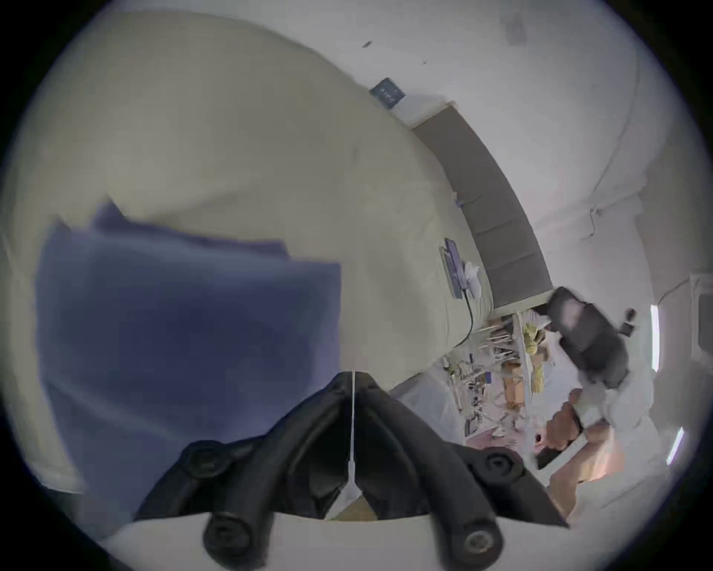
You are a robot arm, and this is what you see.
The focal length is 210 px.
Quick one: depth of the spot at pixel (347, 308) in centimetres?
About 23.1cm.
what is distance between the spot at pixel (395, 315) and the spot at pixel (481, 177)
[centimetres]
About 89.6cm.
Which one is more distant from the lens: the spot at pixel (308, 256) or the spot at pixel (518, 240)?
The spot at pixel (518, 240).
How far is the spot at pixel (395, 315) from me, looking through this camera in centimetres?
About 29.5cm.
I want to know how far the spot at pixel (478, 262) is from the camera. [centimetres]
About 74.4cm.
